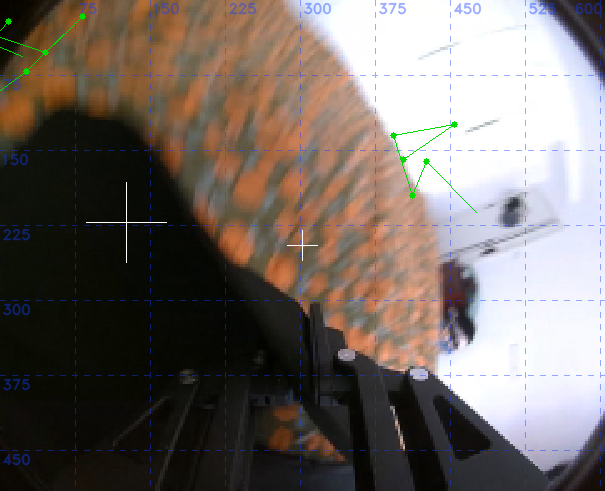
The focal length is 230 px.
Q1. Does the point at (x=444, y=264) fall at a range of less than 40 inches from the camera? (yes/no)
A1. No.

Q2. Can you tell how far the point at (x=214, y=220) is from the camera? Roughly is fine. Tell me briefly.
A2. Close to 9 inches.

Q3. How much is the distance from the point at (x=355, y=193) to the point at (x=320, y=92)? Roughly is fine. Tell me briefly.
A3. I'd say 15 inches.

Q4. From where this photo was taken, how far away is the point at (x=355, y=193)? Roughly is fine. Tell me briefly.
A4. Close to 20 inches.

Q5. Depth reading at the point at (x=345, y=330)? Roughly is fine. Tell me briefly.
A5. The camera is 14 inches from the point at (x=345, y=330).

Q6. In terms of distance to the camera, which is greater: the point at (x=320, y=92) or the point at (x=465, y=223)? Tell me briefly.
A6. The point at (x=465, y=223) is farther.

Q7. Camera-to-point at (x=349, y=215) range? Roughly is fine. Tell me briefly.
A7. The depth is 18 inches.

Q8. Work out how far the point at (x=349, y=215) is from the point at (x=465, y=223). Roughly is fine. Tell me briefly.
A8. Estimated: 106 inches.

